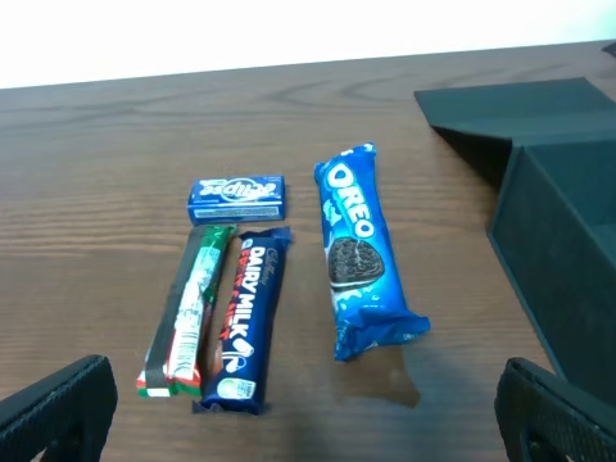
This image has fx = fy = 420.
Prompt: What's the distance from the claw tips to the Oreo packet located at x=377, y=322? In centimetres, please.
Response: 14.2 centimetres

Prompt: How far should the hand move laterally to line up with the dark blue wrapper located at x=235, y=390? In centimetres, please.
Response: Left: 3.6 centimetres

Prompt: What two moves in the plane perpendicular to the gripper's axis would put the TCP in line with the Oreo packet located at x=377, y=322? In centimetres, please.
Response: Right: 4.2 centimetres, then down: 7.4 centimetres

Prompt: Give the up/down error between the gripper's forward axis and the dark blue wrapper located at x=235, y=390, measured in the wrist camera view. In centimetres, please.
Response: Down: 10.3 centimetres

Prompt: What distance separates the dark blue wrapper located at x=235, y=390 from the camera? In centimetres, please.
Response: 22.4 centimetres

